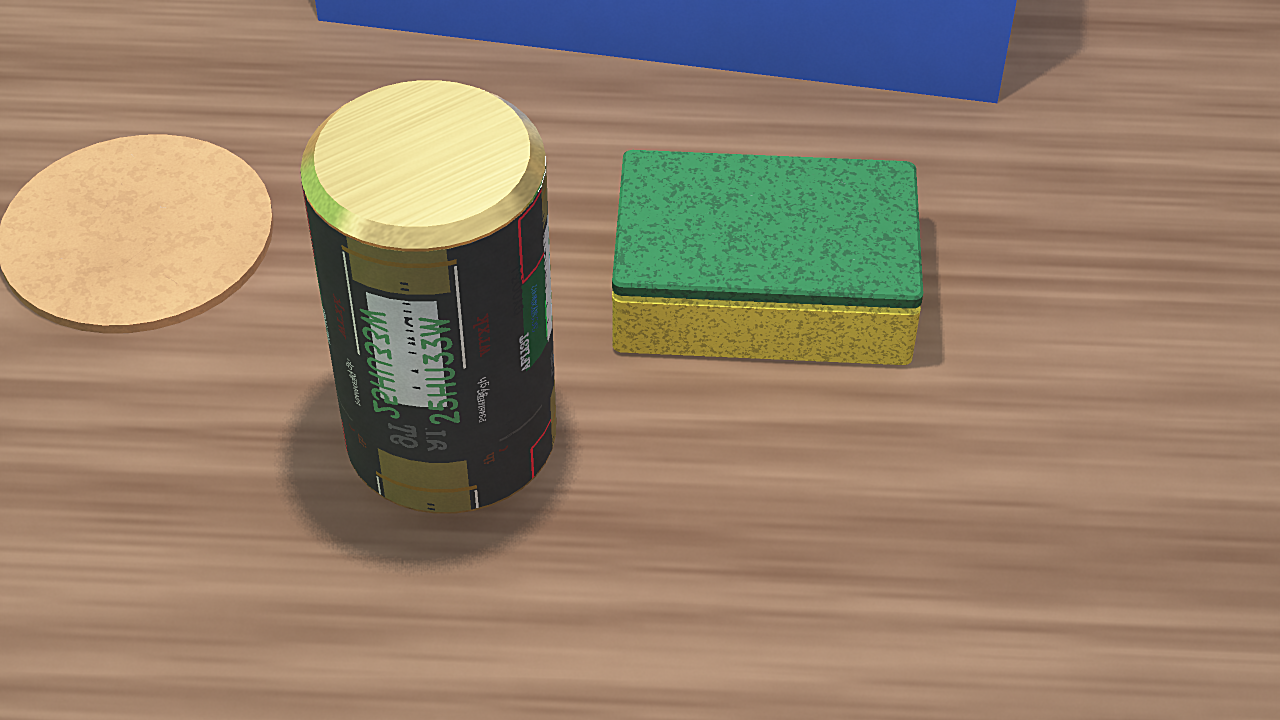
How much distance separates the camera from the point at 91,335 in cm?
64.6

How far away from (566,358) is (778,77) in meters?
0.16

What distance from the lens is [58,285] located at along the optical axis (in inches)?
25.81

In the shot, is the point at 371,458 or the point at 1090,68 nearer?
the point at 371,458

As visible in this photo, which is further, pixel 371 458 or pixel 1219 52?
pixel 1219 52

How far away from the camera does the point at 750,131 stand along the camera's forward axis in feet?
2.35

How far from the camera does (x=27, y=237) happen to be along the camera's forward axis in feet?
2.20

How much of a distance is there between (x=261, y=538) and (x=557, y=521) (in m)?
0.09

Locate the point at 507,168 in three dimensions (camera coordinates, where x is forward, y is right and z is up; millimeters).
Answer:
(523, -35, 51)

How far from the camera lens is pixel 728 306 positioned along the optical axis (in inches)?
24.46

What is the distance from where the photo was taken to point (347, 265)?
0.52 meters

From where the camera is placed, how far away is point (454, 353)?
0.54 m

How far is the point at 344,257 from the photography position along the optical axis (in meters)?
0.52

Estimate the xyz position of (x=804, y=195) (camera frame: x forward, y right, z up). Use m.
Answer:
(0.644, 0.054, 0.054)

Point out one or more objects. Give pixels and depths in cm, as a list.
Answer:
- can (436, 291): 52.1 cm

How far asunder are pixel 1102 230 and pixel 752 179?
0.423ft

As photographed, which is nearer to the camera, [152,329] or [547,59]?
[152,329]

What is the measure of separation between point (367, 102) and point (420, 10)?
21.1 cm
